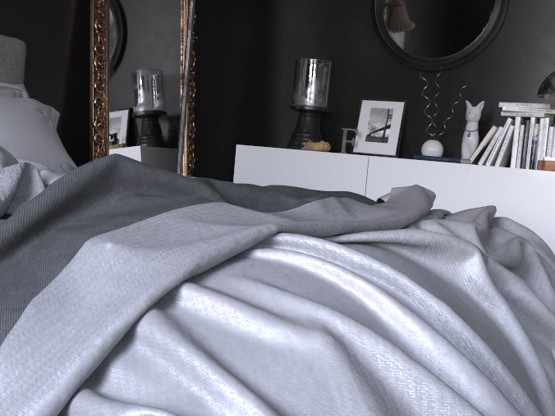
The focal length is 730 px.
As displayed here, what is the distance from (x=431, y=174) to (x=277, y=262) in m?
3.04

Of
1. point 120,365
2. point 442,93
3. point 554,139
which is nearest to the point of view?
point 120,365

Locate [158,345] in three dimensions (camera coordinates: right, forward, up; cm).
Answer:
(-16, 102, -19)

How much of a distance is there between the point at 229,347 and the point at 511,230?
5.31 ft

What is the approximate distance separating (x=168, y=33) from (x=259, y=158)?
101cm

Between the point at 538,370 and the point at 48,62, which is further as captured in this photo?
the point at 48,62

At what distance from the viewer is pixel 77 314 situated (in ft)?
3.55

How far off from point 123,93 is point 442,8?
213 cm

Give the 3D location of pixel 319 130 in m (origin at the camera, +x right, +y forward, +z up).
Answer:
(0.30, 5.19, 0.56)

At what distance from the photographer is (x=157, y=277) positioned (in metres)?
1.11

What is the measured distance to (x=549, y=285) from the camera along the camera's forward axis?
2025mm

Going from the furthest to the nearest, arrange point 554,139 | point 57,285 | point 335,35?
1. point 335,35
2. point 554,139
3. point 57,285

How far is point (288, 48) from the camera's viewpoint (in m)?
5.29

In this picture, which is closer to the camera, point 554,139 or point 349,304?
point 349,304

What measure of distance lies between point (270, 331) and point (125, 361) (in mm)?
207

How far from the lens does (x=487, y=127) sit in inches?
183

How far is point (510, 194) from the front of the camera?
395 centimetres

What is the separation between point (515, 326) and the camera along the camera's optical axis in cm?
160

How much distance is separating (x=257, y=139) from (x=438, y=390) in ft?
14.7

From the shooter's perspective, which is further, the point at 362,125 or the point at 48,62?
the point at 362,125

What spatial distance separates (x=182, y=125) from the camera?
13.0ft

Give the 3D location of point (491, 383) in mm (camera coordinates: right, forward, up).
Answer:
(330, 1115, -271)

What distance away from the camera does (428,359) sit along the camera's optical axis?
1139 millimetres
